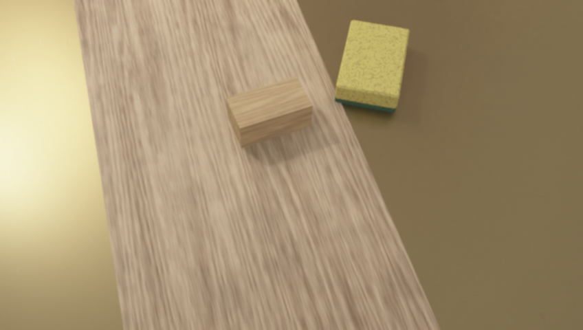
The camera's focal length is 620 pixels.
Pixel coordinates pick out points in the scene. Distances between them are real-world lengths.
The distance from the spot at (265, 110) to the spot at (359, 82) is 11 cm.
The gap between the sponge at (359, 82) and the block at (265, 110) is 4 cm.
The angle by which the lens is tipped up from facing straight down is 33°.
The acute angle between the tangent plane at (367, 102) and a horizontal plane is 88°.
